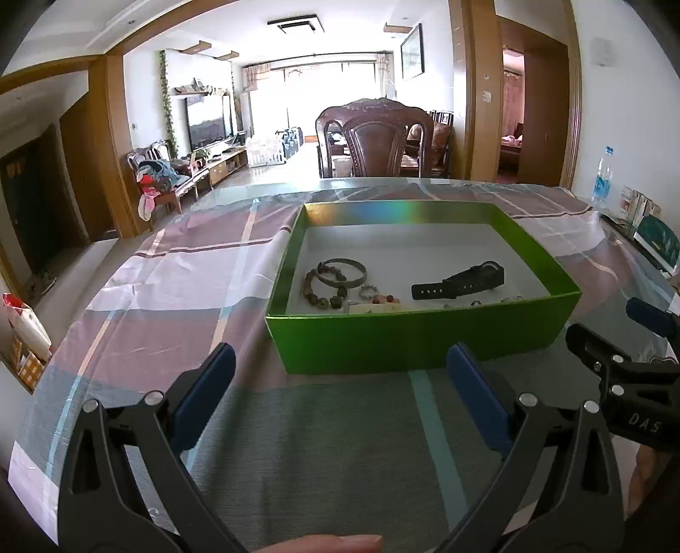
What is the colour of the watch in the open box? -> The watch is black.
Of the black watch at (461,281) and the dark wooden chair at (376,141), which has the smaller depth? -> The black watch is closest.
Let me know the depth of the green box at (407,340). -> Estimated at 18.0 cm.
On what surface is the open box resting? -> A table covered with a cloth
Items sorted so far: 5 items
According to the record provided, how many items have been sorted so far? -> 5 items
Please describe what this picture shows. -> An open box holding bracelets, a watch and other small items stands on a cloth-covered table in a home, with gripper jaws in the foreground and a living area behind.
